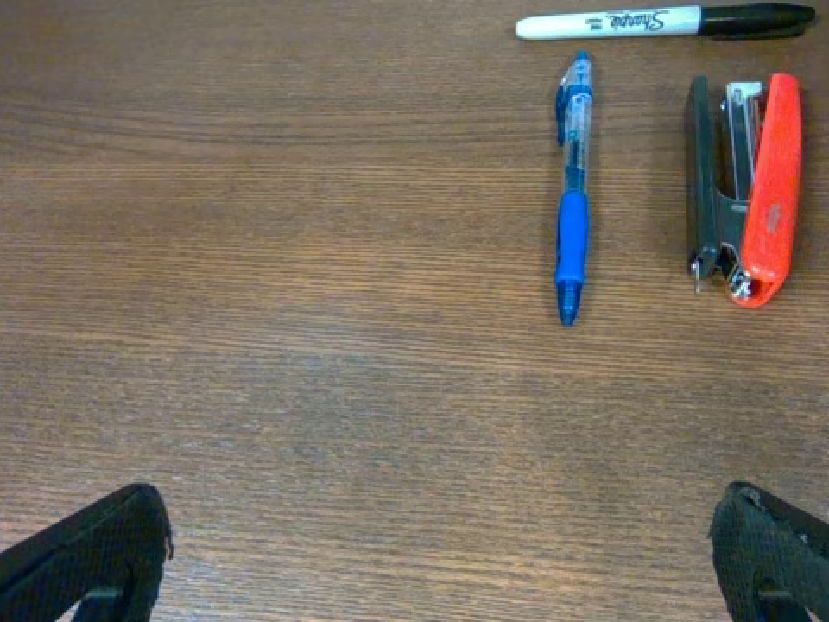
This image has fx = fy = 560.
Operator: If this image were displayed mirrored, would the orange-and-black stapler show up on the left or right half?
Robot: left
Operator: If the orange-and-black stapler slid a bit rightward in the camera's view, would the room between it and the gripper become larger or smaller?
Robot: larger
